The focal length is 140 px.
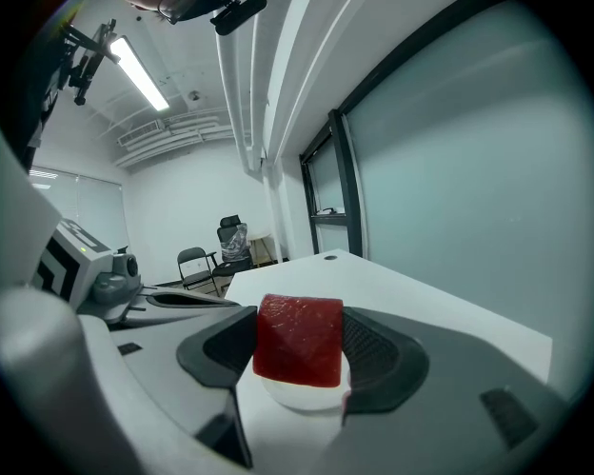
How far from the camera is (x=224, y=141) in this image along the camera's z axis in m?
2.51

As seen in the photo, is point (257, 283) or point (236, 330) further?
point (257, 283)

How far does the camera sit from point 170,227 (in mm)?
2408

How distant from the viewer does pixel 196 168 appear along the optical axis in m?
2.44

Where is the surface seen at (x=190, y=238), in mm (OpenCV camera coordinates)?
(-2150, 13, 2542)

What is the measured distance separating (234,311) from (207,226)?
121.81 inches

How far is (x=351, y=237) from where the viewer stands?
43.13 inches

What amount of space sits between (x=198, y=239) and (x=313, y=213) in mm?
2332

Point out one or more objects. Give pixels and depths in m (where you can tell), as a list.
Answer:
- plate (304, 395)
- meat (300, 337): 0.085 m
- glass wall (465, 187)

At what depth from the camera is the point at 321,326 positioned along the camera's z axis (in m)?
0.09

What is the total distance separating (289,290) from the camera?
476 mm

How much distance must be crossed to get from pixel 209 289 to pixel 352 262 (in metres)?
2.39

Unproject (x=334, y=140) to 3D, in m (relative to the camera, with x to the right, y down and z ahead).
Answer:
(0.299, -0.774, 1.008)

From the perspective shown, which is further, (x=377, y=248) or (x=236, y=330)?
(x=377, y=248)

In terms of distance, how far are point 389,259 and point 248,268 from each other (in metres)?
1.91

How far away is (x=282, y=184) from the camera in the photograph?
6.704 feet

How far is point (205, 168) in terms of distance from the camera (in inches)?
97.69

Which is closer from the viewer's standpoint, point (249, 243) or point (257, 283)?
point (257, 283)
